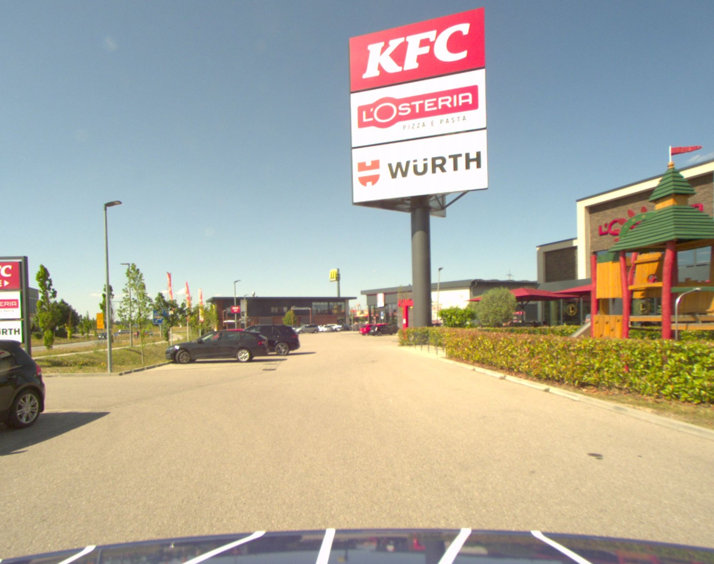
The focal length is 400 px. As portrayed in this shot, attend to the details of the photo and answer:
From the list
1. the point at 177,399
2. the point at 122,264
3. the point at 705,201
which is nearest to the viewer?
the point at 177,399

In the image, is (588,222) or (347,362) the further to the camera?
(588,222)

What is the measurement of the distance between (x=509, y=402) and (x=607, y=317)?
596cm

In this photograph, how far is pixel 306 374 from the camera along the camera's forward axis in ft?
43.9

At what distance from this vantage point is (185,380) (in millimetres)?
12143

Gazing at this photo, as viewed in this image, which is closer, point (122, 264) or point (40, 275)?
point (40, 275)

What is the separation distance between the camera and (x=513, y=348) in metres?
10.4

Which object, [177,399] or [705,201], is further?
[705,201]

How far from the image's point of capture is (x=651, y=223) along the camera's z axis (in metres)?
10.6

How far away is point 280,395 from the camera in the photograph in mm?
9310

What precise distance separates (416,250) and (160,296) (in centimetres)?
1861

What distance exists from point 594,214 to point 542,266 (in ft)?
16.1

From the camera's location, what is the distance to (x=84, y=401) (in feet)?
28.8

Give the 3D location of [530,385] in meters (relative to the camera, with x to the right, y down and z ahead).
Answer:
(4.07, 2.48, 9.52)

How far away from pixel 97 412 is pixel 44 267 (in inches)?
1047

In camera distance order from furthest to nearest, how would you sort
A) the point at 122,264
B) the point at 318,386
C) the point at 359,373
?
the point at 122,264, the point at 359,373, the point at 318,386

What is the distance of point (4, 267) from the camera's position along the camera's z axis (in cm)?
1482

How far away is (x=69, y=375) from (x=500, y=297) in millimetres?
17059

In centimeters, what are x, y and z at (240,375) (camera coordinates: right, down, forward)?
(-411, 327, 1344)

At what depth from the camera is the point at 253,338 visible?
1777 cm

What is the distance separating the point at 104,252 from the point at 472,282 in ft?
118

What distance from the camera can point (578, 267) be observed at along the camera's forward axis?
29.6 metres

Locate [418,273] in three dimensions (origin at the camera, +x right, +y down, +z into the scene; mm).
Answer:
(3845, -434, 26240)
